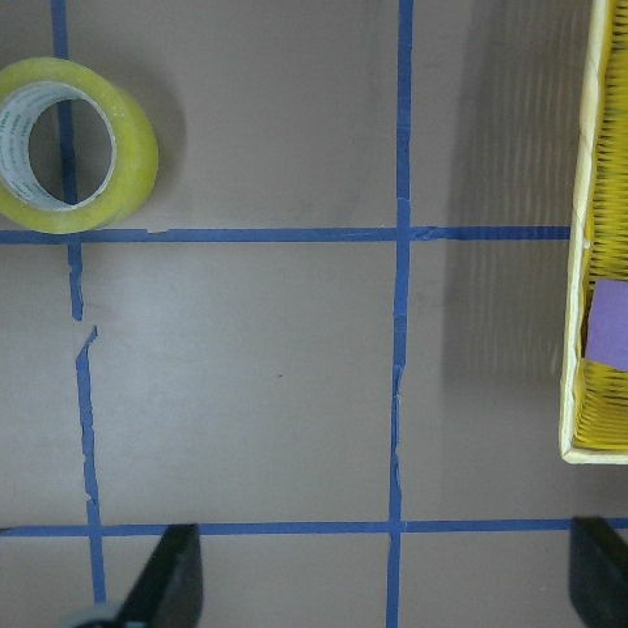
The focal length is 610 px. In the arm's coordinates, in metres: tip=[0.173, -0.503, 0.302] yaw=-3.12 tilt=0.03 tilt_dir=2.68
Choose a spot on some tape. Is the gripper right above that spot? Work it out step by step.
Tape: pixel (29, 85)
Spot straight below the gripper: (346, 345)
Error right in the picture: about -0.199 m
Error up in the picture: about 0.181 m
Picture right, in the arm's axes = (cos(yaw), sin(yaw)) = (cos(-3.12), sin(-3.12)) = (-1.000, -0.022)
Picture up, in the arm's axes = (-sin(yaw), cos(yaw)) = (0.022, -1.000)
Move = error right * picture right + error up * picture up = -0.199 * (-1.000, -0.022) + 0.181 * (0.022, -1.000) = (0.203, -0.177) m
Goal = tip + move = (0.173, -0.503) + (0.203, -0.177) = (0.376, -0.680) m
Length of the move = sqrt(0.203^2 + (-0.177)^2) = 0.269 m
Lined up (within 0.02 m)? 0.269 >= 0.02, so no
